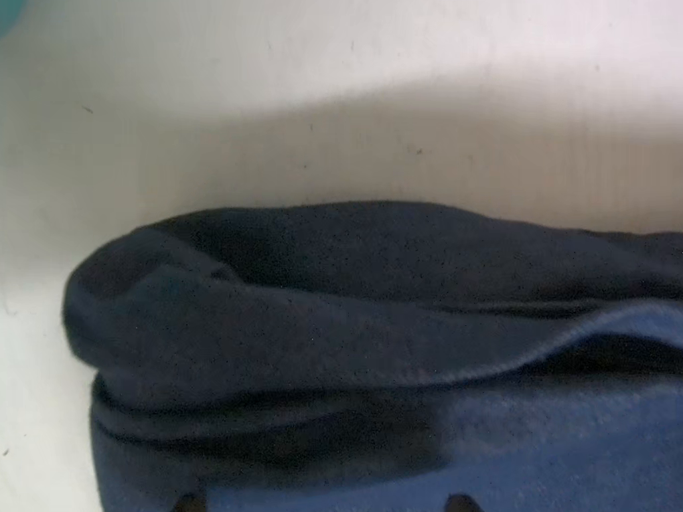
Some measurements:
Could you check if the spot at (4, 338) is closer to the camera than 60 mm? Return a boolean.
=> False
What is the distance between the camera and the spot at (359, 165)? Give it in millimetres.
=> The spot at (359, 165) sits about 140 mm away.
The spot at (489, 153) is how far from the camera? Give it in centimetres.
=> I'd say 14.7 cm.
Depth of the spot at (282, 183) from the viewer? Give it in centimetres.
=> Maybe 13.7 cm.
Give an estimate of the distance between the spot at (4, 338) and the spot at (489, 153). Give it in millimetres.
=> They're about 160 mm apart.
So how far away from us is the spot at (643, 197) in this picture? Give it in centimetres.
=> Maybe 16.2 cm.
